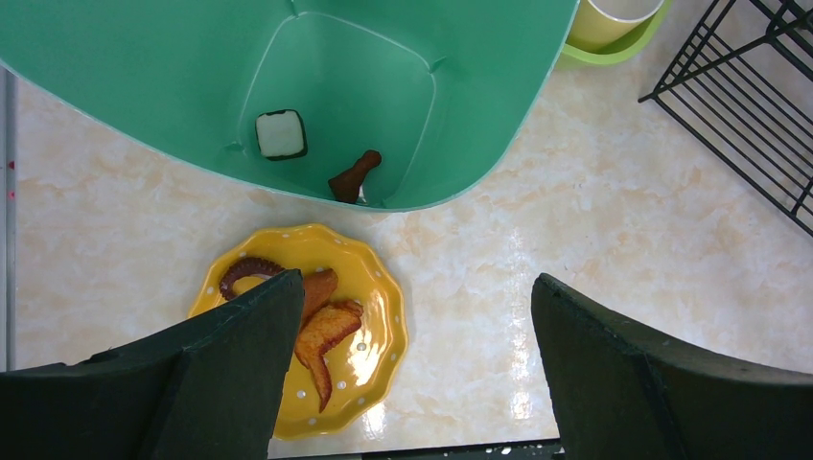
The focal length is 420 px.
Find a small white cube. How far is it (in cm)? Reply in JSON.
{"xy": [280, 128], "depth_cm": 38.6}
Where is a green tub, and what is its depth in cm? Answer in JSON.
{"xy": [410, 77], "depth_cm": 41.3}
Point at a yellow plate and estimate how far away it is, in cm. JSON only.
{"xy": [309, 248], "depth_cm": 38.8}
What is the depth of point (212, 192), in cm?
38.8
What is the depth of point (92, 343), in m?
0.37
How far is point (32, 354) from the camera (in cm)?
36.7
